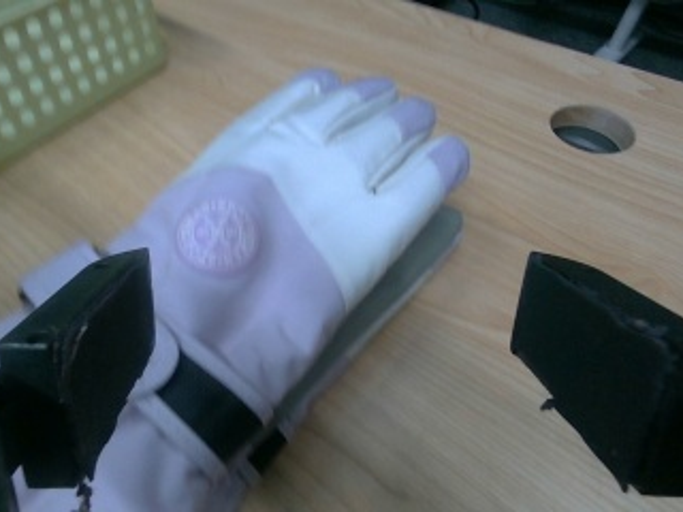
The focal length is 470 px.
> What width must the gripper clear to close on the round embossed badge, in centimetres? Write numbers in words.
three centimetres
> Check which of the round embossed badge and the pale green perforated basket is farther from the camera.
the pale green perforated basket
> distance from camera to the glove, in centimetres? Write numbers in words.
seventeen centimetres
